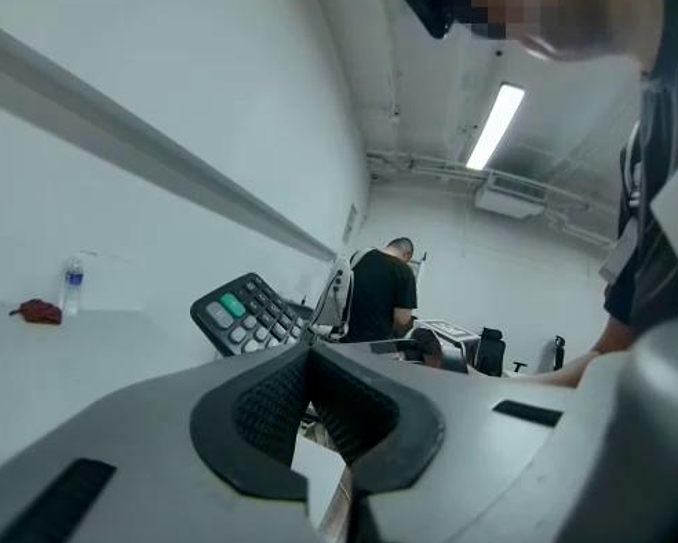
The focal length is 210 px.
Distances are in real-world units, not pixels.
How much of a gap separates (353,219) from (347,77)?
167.4 centimetres

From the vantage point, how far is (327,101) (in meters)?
1.255

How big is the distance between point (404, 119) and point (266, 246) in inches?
83.30

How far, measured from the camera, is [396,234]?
10.318 ft

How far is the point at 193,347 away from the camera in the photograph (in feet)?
3.161

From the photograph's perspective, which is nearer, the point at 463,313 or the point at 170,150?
the point at 170,150

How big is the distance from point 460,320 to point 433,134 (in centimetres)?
247.3

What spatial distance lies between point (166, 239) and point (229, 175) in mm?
378

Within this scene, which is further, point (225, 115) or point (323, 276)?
point (323, 276)

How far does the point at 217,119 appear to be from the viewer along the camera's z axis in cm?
56.1

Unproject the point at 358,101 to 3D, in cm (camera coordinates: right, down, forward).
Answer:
(26.0, -167.0, 168.5)

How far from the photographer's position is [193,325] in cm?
93.0

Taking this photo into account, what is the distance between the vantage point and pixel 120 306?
54.7 cm

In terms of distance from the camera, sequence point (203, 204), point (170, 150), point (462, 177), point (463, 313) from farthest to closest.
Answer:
point (463, 313) > point (462, 177) > point (203, 204) > point (170, 150)

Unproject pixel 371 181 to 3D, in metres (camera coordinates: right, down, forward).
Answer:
(0.560, -1.456, 3.219)

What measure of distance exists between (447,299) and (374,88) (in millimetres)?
2754

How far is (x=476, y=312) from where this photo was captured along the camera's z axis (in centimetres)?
281.1

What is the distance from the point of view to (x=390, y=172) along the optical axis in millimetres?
2920

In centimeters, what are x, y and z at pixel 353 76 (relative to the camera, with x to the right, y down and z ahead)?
(20.1, -171.8, 140.5)

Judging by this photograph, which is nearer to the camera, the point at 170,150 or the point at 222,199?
the point at 170,150

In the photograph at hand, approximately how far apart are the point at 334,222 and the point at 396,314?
123.2 centimetres

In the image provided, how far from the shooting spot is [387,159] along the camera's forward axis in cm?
256.0

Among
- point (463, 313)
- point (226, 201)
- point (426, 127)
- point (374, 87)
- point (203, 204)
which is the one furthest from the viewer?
point (463, 313)
